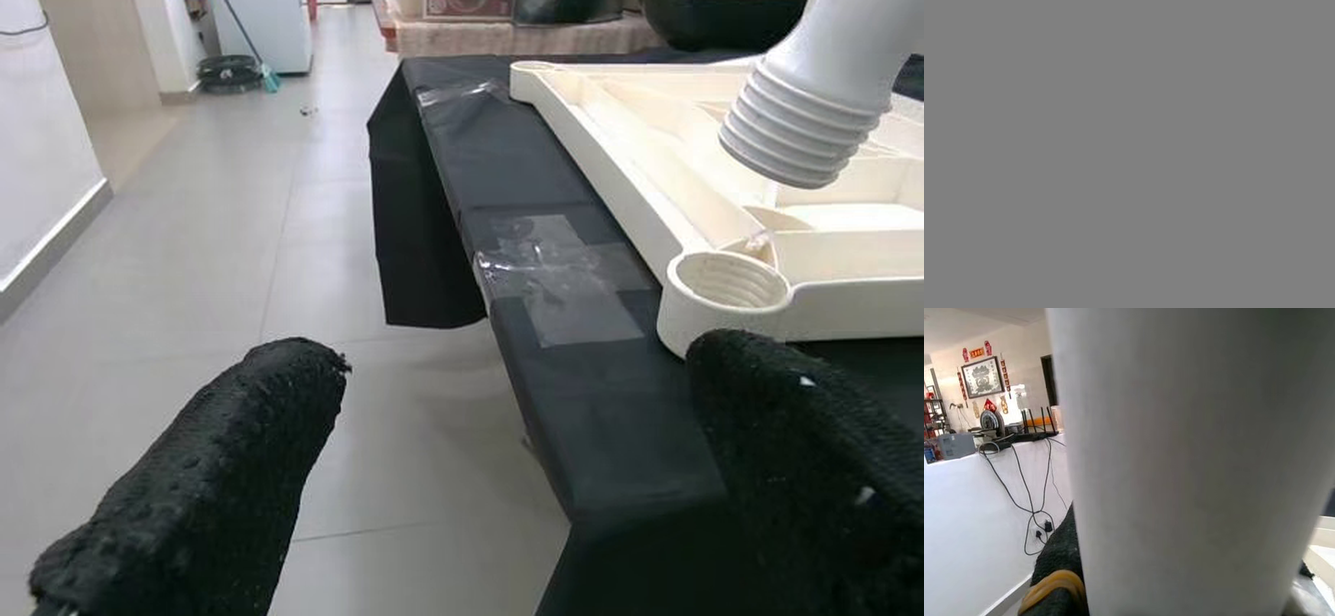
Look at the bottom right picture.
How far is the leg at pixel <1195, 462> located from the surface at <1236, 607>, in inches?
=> 1.5 in
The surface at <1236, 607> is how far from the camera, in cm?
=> 6.0 cm
